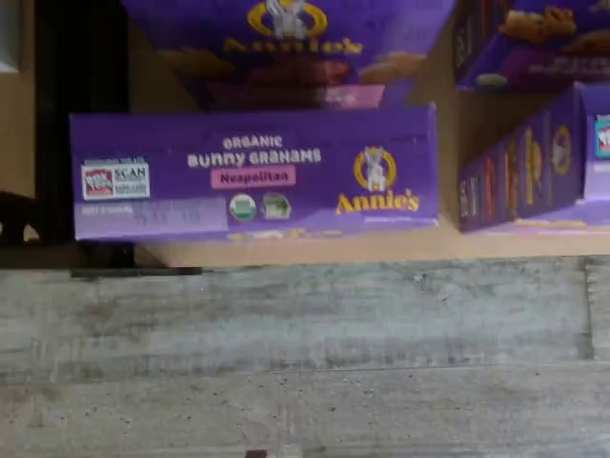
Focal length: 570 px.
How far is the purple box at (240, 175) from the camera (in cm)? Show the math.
Actual size ~ 13.5 cm
Edge pixels: (73, 180), (436, 170)
Apparent size = sqrt((436 - 73)**2 + (180 - 170)**2) = 363 px
Distance from the camera = focal length * actual size / apparent size = 570 * 13.5 / 363 = 21.2 cm
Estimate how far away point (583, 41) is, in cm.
32.2
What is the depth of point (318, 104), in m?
0.362
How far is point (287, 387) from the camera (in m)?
0.479
